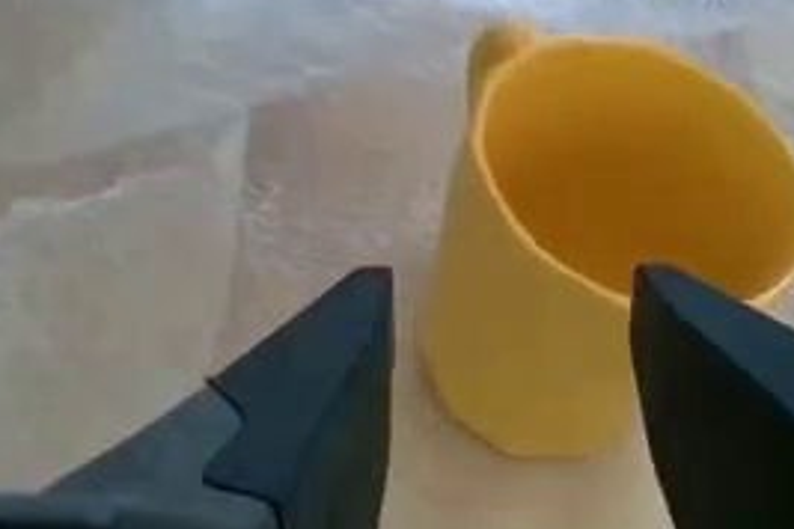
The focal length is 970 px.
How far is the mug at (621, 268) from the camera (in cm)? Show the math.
Physical span: about 12.1 cm
Endpoints: (585, 455), (665, 44)
Span in the image = sqrt((665 - 585)^2 + (455 - 44)^2) = 419 px
Depth = focal length * physical span / span in the image = 970 * 12.1 / 419 = 28.0 cm
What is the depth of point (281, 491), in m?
0.06
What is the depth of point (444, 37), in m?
0.40
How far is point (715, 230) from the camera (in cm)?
26.8
